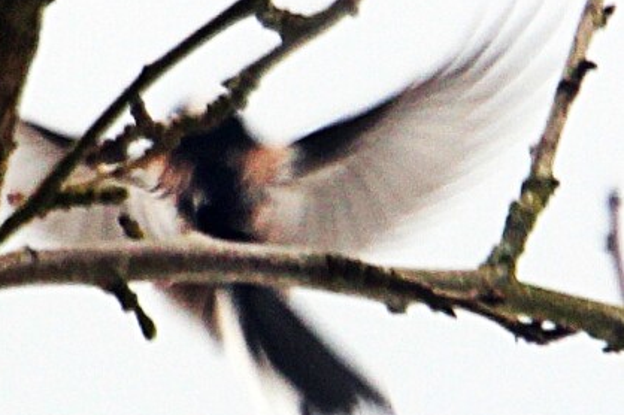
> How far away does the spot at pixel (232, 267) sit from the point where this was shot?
Around 37.3cm.
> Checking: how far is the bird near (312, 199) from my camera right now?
That's 55.4cm.
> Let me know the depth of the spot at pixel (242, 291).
Estimated at 55.9cm.
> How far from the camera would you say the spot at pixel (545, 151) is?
I'd say 37.0cm.
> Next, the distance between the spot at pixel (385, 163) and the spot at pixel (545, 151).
About 17.7cm.
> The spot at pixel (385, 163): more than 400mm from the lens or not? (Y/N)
Y
